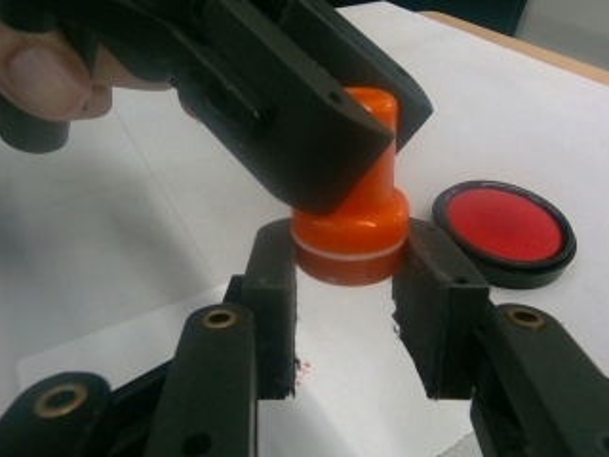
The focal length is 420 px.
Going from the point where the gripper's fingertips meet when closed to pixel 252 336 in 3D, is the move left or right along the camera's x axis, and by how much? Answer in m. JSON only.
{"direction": "left", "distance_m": 0.018}

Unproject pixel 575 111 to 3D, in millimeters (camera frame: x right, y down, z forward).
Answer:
(216, -93, 324)

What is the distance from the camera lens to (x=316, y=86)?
67 mm

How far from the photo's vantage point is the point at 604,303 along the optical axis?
18.3 centimetres

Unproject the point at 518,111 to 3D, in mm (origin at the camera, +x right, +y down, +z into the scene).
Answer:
(168, -92, 321)

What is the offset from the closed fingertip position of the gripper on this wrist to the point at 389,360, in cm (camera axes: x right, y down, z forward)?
(2.3, 4.5, 4.9)

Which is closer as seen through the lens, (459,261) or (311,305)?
(459,261)

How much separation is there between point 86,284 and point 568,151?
0.30 meters

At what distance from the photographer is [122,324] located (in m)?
0.17

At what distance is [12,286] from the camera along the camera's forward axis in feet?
0.61

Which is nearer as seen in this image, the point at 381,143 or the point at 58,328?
the point at 381,143

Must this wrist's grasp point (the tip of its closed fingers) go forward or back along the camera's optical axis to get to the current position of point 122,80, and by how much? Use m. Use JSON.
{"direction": "forward", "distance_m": 0.026}

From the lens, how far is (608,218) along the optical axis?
8.94 inches

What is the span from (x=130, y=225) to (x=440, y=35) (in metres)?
0.40

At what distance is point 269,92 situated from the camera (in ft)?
0.23

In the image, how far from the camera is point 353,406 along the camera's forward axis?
0.15 metres

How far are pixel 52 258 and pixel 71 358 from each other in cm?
6.1

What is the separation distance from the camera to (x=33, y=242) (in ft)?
0.67

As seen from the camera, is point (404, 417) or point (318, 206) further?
point (404, 417)

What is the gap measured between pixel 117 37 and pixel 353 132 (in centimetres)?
4.6

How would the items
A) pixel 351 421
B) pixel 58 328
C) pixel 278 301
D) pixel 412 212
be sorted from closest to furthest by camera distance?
1. pixel 278 301
2. pixel 351 421
3. pixel 58 328
4. pixel 412 212

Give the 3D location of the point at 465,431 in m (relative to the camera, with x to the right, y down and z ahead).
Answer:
(0.056, 0.070, 0.141)

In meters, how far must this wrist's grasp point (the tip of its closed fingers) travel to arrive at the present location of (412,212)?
0.13

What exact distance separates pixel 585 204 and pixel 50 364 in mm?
279

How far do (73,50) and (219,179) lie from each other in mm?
157

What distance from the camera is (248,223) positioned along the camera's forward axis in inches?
8.61

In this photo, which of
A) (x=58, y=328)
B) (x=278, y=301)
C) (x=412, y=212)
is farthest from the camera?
(x=412, y=212)
